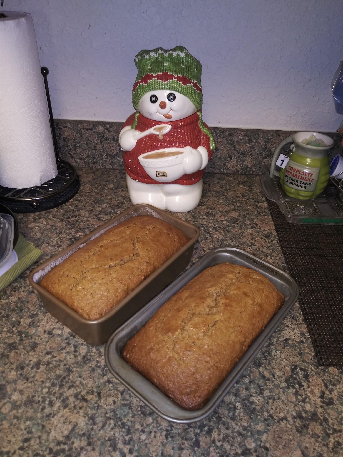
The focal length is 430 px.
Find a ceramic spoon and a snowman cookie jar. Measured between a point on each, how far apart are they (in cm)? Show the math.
Ceramic spoon: pixel (153, 131), depth ≈ 69.0 cm
Snowman cookie jar: pixel (167, 131), depth ≈ 68.6 cm
Difference in the image plane ≈ 2.3 cm
Depth difference = 69.0 - 68.6 = 0.4 cm
Straight-line distance = √(difference in the image plane² + depth difference²) = √(2.3² + 0.4²) = 2.3 cm
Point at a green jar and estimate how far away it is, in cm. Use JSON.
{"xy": [304, 166], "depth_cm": 78.4}
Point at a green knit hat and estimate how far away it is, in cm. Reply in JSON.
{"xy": [168, 74], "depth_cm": 65.3}
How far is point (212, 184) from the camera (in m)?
0.870
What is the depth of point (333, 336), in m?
0.600
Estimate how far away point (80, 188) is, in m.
0.843
